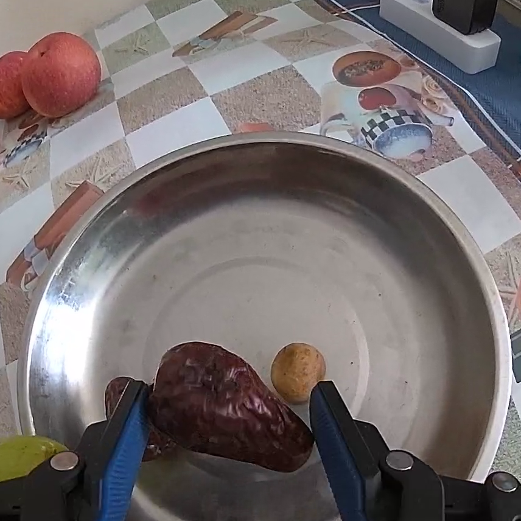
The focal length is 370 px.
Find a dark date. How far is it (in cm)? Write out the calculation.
Position in the image: (210, 402)
Opposite edges: (220, 456), (248, 364)
Span in pixels = √((248 - 220)² + (456 - 364)²) = 96 px
True span ≈ 3.0 cm
Distance = focal length × true span / span in pixels = 370 × 3.0 / 96 = 11.6 cm
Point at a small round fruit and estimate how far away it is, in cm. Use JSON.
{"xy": [298, 369], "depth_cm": 15.0}
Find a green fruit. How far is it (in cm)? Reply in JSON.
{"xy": [14, 456], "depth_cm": 11.1}
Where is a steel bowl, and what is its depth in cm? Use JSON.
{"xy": [251, 245], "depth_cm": 19.8}
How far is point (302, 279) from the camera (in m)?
0.186
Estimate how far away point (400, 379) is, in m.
0.157
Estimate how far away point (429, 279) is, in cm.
15.9
